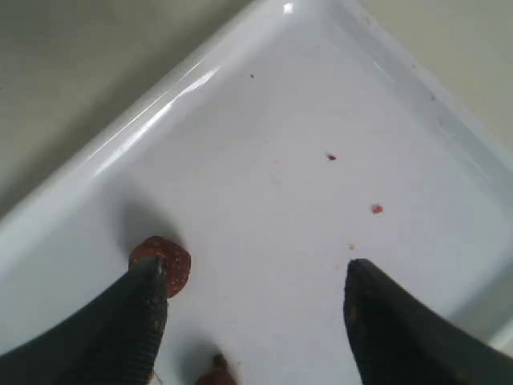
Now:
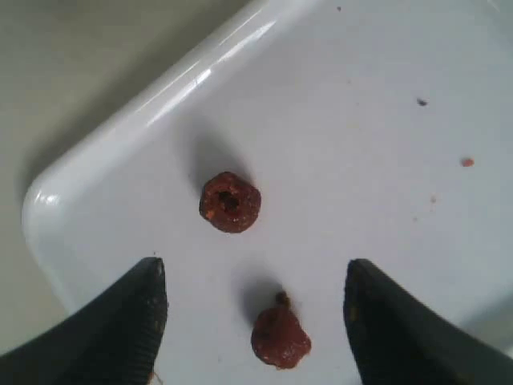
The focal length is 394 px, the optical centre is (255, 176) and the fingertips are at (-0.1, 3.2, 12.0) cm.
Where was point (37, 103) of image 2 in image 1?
out of view
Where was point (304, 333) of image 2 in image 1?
out of view
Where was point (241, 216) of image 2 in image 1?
[170, 280]
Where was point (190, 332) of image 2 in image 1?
out of view
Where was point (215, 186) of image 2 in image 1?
[143, 251]
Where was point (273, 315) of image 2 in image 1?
[210, 380]
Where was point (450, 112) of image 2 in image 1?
[355, 164]
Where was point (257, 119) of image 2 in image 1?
[185, 181]
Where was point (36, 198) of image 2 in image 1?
out of view
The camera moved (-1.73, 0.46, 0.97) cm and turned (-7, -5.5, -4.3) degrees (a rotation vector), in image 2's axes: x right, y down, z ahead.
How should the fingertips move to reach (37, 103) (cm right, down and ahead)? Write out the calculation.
In image 1: out of view, so can't triangulate
Depth by eye ~ 21.9 cm
Right of the camera = (x - centre x) * depth / focal length = (37 - 255) * 21.9 / 394 = -12.1 cm
Down from the camera = (y - centre y) * depth / focal length = (103 - 176) * 21.9 / 394 = -4.1 cm
From the fingertips = (right, down, depth) - fingertips = (-12.1, -4.1, 21.9) - (-0.1, 3.2, 12.0) = (-12.0, -7.3, 9.9) cm
Is that point where the fingertips would close? no
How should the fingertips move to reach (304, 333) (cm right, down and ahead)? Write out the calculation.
In image 1: out of view, so can't triangulate
Depth by eye ~ 18.0 cm
Right of the camera = (x - centre x) * depth / focal length = (304 - 255) * 18.0 / 394 = 2.2 cm
Down from the camera = (y - centre y) * depth / focal length = (333 - 176) * 18.0 / 394 = 7.2 cm
From the fingertips = (right, down, depth) - fingertips = (2.2, 7.2, 18.0) - (-0.1, 3.2, 12.0) = (2.3, 4.0, 6.0) cm
Is that point where the fingertips would close? no
